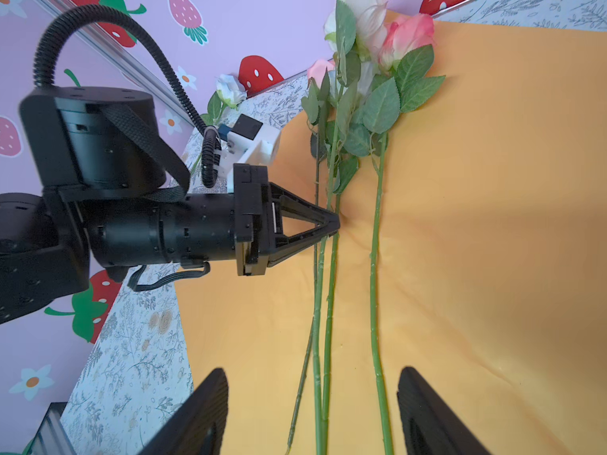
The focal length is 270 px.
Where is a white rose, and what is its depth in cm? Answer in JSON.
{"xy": [231, 91], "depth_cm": 61.1}
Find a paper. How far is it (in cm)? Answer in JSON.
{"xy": [538, 268], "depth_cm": 20.0}
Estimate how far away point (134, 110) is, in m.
0.153
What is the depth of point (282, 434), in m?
0.262
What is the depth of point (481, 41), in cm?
31.1
